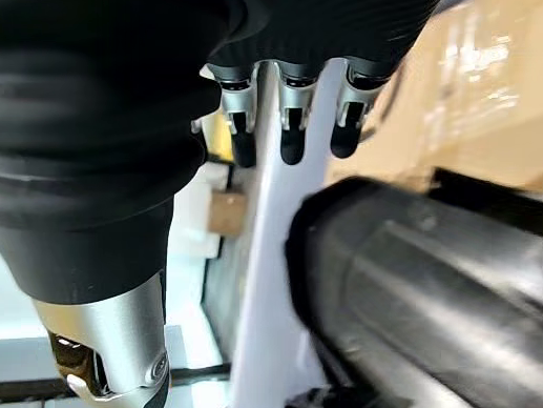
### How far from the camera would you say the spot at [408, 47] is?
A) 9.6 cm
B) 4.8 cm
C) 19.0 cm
A

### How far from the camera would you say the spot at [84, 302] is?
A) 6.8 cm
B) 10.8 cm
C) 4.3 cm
A

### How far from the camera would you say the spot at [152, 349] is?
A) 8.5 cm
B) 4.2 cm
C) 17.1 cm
A

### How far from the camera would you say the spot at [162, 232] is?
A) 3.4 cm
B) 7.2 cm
B

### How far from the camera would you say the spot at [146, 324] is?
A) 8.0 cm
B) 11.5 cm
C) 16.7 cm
A

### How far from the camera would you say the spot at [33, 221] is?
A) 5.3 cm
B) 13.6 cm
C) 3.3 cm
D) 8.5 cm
A

